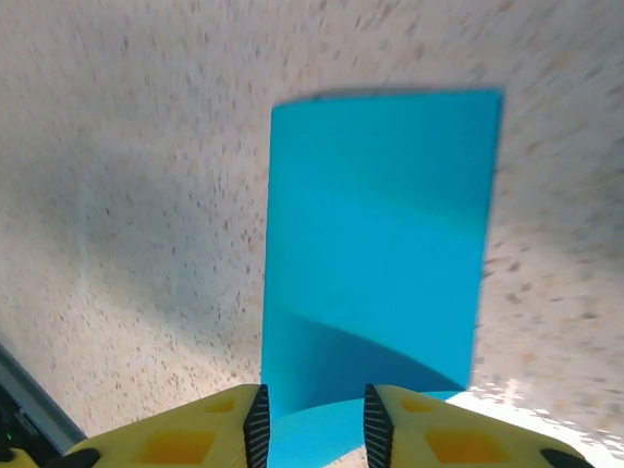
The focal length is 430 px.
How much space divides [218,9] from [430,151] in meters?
0.128

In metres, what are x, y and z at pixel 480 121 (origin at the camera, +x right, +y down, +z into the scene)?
(0.054, -0.036, 0.137)

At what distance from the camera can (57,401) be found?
36.7 cm

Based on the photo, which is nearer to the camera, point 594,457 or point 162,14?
point 594,457

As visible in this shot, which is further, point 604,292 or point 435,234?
point 435,234

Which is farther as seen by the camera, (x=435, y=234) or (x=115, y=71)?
(x=115, y=71)

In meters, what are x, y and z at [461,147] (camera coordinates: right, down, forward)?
(0.049, -0.029, 0.142)

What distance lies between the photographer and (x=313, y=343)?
18.7cm

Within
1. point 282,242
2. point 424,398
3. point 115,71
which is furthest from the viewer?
point 115,71

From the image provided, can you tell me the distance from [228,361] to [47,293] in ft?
0.732

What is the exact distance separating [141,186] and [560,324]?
226 mm

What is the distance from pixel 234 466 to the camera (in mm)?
59

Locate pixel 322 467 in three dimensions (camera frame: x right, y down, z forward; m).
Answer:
(0.005, 0.107, 0.190)

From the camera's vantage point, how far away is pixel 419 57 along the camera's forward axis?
0.148 m

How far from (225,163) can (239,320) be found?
79mm

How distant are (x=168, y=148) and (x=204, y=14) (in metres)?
0.071

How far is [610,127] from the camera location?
11.7 centimetres

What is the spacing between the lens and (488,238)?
0.457 ft

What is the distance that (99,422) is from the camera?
12.65 inches

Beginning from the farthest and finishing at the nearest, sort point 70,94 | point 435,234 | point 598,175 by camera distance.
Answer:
point 70,94, point 435,234, point 598,175

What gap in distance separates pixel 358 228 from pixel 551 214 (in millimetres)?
67

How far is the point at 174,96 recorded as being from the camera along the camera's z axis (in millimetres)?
229

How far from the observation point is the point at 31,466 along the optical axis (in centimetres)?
15.8
